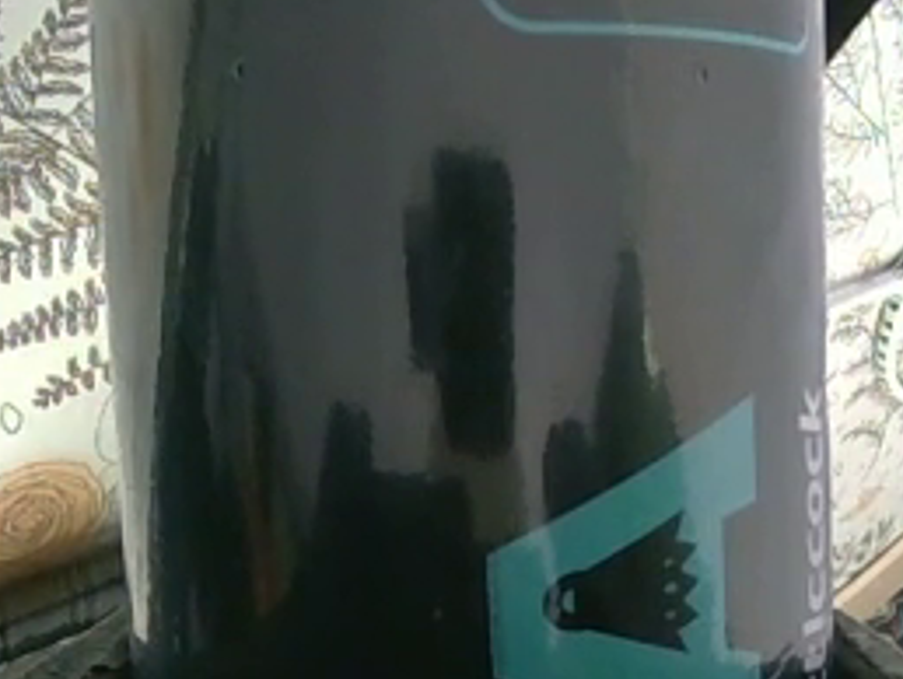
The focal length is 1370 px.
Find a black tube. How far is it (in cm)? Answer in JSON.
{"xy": [467, 173], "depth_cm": 9.6}
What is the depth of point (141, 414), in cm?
10.9
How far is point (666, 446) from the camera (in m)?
0.102
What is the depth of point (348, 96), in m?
0.096
